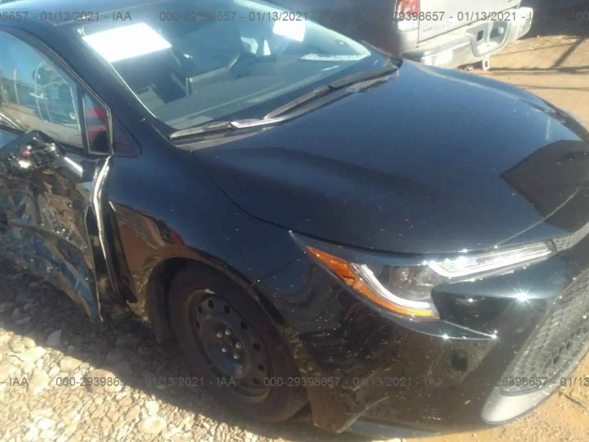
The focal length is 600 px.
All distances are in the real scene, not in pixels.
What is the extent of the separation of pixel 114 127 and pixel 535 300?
180cm

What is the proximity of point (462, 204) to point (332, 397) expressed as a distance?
0.81 metres

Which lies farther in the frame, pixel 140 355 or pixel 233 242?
pixel 140 355

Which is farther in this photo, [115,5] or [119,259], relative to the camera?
[115,5]

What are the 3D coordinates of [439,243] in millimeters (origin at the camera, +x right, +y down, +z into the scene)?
(471, 74, 1998)

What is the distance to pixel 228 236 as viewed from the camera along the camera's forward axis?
7.17 ft

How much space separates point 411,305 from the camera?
1985 mm

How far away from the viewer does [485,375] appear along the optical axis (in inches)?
79.1

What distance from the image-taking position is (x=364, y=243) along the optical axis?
6.61 feet

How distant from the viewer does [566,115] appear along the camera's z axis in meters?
2.89

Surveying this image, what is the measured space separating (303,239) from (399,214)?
335mm

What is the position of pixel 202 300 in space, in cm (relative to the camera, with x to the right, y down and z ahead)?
(-38, 33, 250)

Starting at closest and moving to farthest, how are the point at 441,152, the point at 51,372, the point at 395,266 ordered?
the point at 395,266, the point at 441,152, the point at 51,372

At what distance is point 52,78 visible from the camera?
2.87 metres

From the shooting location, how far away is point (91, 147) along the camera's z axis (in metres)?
2.70

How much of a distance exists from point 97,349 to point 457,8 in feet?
14.7

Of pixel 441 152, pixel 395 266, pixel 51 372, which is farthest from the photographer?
pixel 51 372

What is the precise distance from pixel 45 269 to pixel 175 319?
98 centimetres

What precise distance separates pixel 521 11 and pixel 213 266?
5.37 m

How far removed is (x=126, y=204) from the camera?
2535 millimetres

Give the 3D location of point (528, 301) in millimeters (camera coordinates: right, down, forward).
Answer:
(743, 259, 1976)

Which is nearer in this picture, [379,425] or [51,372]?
[379,425]

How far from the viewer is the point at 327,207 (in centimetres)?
212
